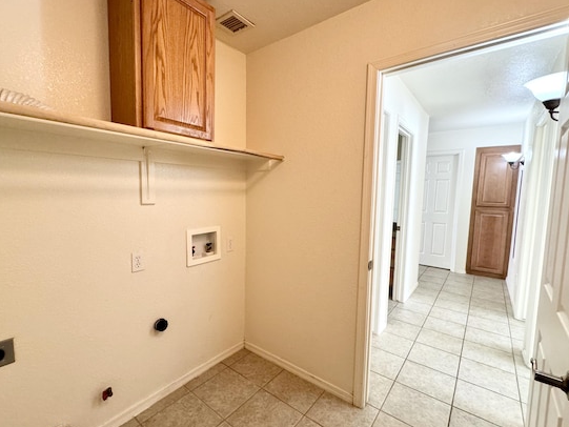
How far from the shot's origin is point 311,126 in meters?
1.83

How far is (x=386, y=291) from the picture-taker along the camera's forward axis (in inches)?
115

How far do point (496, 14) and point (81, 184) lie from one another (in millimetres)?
2109

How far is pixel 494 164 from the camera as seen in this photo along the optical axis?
4.51 meters

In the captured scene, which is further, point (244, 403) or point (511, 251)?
point (511, 251)

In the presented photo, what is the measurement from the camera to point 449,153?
4.80 metres

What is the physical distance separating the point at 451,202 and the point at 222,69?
4.54 metres

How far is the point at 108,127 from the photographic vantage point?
105 cm

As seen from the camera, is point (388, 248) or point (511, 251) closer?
point (388, 248)

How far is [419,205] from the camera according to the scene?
3826 mm

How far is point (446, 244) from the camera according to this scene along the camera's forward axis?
4964 mm

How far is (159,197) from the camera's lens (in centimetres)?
159

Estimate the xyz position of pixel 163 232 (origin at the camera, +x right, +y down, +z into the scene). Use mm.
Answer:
(-788, 127, 1633)

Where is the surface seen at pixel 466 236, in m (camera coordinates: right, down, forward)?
(3.09, 0.39, 4.79)

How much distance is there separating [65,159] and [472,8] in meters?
2.05

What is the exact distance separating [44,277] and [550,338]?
2.07 meters

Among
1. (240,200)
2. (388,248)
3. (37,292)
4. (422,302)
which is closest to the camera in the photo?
(37,292)

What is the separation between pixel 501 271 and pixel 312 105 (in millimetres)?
4641

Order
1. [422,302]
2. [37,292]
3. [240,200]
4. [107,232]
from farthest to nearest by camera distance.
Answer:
[422,302] → [240,200] → [107,232] → [37,292]

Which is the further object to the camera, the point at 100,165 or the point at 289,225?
the point at 289,225

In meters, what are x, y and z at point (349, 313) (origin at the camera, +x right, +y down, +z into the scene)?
(0.41, 0.66, 1.76)

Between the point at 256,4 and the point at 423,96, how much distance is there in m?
2.39

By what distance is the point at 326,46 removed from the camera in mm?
1731
